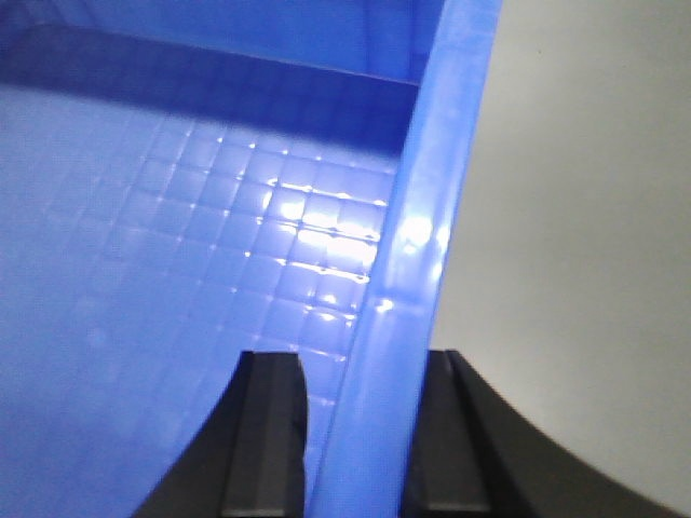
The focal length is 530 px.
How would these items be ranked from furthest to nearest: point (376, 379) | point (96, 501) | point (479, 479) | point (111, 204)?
point (111, 204) > point (96, 501) > point (376, 379) > point (479, 479)

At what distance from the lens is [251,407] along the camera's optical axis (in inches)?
3.67

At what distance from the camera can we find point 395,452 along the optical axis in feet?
0.319

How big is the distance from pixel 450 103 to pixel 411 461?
0.374 feet

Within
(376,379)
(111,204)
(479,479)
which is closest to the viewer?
(479,479)

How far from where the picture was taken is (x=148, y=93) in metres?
0.333

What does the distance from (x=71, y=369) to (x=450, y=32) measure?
231mm

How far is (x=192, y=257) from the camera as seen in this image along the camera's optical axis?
283 mm

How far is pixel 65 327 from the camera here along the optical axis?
27.1 cm

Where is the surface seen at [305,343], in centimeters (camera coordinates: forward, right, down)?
(26.8, -2.1, 5.2)

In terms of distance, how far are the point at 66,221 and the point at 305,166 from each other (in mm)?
137

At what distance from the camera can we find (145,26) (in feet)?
1.147

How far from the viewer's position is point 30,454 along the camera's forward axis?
250 millimetres

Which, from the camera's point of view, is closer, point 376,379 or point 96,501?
point 376,379

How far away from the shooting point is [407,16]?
0.278 metres

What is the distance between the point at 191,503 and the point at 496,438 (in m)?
0.044

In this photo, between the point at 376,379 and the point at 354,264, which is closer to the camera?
the point at 376,379

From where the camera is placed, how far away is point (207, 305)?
0.269 metres

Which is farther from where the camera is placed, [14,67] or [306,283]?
[14,67]

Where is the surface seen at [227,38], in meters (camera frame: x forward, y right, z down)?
(0.336, -0.075, -0.127)

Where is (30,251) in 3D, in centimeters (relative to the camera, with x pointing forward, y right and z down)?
(29.5, -17.4, 0.6)

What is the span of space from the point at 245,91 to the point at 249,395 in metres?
0.267

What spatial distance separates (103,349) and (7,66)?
172mm
